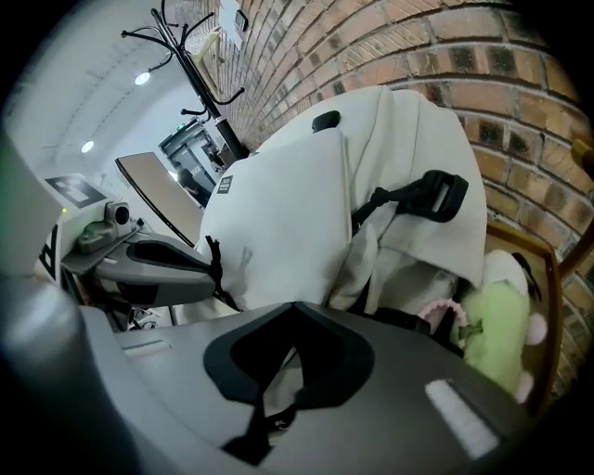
Operator: Let me know the depth of the surface at <269, 119>. A rough figure will do.
Robot: 77 centimeters.
Operator: Does the surface at <260, 215> lie beyond 7 centimeters of the camera? Write 1 for yes and 0 for no.
Robot: 1
Operator: Compute the depth of the surface at <354, 227> in camera coordinates. A rough figure will do.
Robot: 8 centimeters.
Operator: The surface at <354, 227> from the surface at <346, 157>, distance? A rough figure will do.
Robot: 5 centimeters.
Operator: Depth estimate for the surface at <346, 157>, please. A rough figure will do.
Robot: 8 centimeters.
